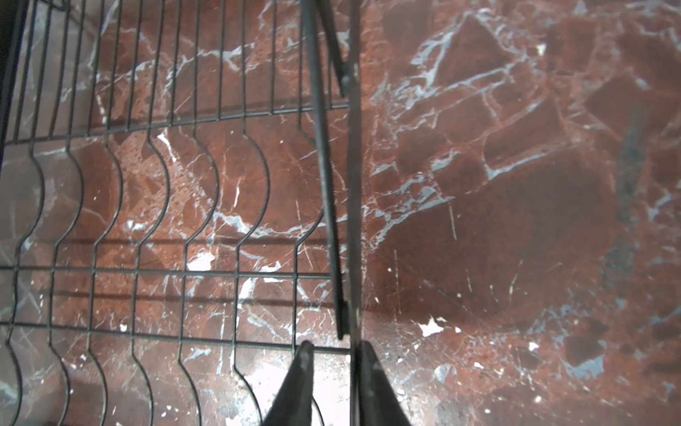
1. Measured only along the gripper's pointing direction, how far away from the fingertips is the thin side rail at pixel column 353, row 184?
approx. 85 mm
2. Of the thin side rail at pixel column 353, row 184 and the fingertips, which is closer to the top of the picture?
the thin side rail at pixel column 353, row 184
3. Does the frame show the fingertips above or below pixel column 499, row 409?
above
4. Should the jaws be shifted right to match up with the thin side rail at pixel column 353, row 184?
yes
